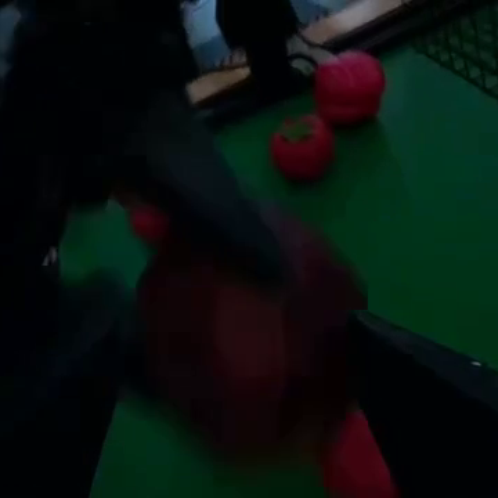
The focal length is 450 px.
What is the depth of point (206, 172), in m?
0.13
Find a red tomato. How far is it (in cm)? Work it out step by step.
Pixel: (303, 143)
Edges: (295, 119), (311, 180)
Span in pixels = √((311 - 295)² + (180 - 119)²) = 63 px
True span ≈ 6.5 cm
Depth = focal length · true span / span in pixels = 450 · 6.5 / 63 = 46.4 cm
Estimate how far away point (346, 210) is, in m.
0.44
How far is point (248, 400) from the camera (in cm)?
11.4
